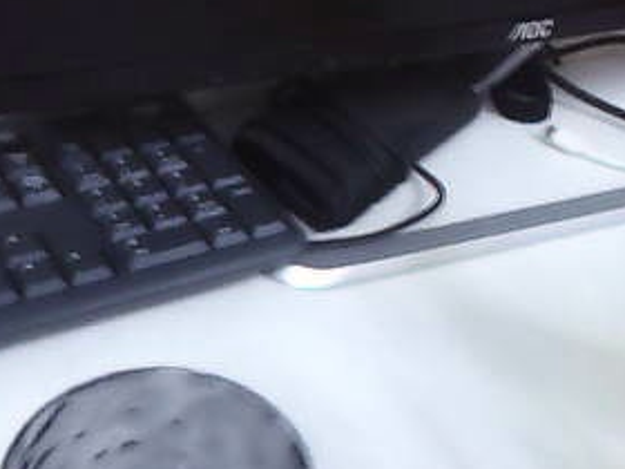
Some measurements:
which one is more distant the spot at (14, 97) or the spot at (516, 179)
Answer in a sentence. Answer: Comparing how far the spot at (14, 97) and the spot at (516, 179) are from the camera, the farther is the spot at (516, 179).
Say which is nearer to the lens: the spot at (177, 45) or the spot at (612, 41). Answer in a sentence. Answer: Between the spot at (177, 45) and the spot at (612, 41), the lens is nearest to the spot at (177, 45).
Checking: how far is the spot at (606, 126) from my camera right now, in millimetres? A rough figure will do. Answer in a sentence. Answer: The distance from the camera to the spot at (606, 126) is 616 millimetres.
